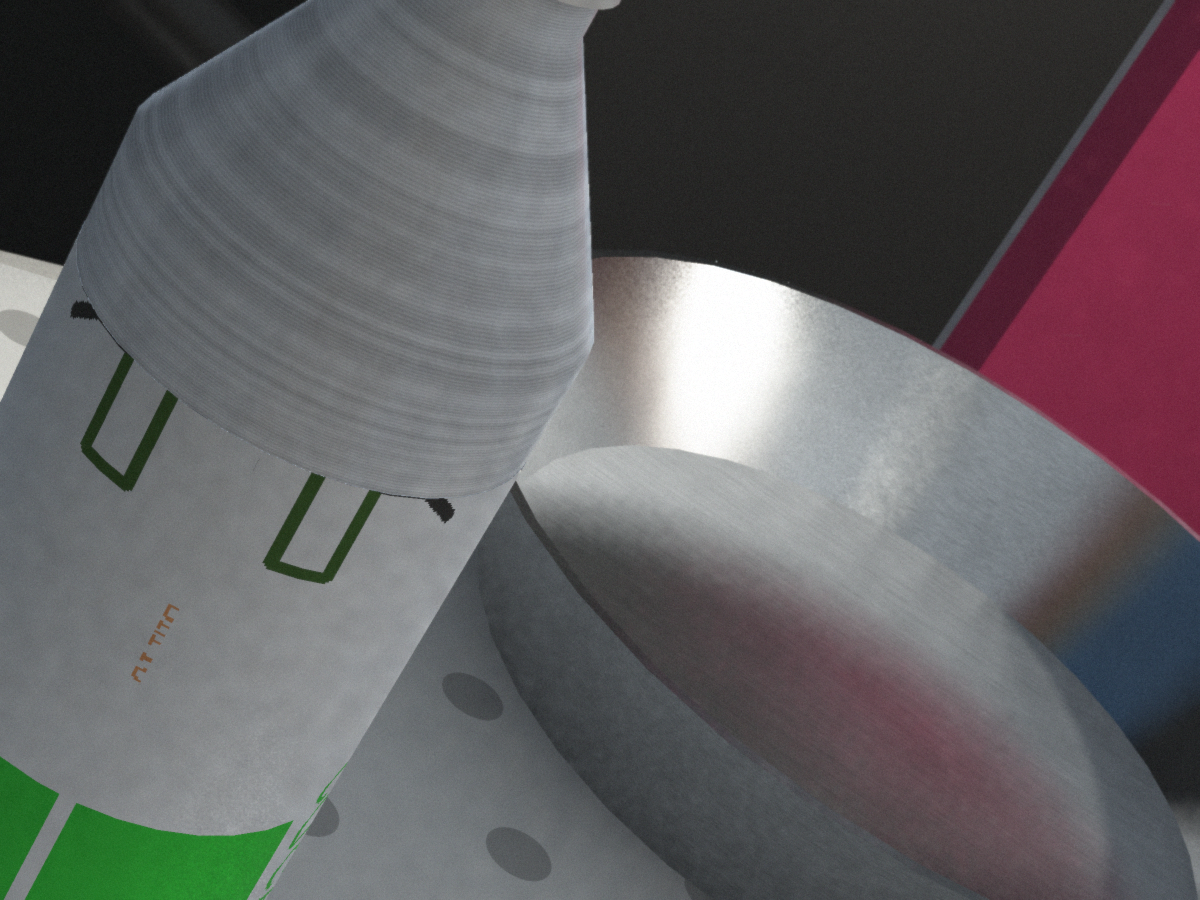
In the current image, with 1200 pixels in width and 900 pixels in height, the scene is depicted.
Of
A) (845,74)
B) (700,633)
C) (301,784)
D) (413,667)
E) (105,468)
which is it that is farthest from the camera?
(845,74)

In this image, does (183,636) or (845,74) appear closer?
(183,636)

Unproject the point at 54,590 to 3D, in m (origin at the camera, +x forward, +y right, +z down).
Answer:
(0.336, -0.074, 0.019)

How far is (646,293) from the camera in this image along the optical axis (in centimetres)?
61.9

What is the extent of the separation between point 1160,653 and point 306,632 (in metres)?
0.353

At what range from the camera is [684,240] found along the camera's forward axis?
100.0cm

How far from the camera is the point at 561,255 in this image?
328 mm

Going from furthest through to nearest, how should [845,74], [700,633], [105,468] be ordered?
[845,74] > [700,633] > [105,468]

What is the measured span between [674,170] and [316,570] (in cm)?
66.2

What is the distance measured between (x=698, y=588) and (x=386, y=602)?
0.814 ft

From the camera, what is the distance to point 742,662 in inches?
22.26

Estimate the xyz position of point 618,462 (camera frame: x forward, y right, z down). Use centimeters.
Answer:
(61.4, 0.5, 0.3)

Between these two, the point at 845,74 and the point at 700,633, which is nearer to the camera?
the point at 700,633

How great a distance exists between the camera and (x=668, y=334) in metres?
0.627

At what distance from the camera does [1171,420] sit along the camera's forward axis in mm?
1755

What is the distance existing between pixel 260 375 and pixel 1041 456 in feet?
1.251

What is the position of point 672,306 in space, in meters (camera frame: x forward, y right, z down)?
(0.626, 0.018, -0.036)

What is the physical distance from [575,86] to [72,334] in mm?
74

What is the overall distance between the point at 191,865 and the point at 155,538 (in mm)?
57

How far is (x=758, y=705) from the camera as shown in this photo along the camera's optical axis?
1.816 ft

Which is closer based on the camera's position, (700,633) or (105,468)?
(105,468)

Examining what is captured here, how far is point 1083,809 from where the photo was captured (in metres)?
0.588

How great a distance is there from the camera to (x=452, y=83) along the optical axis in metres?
0.312
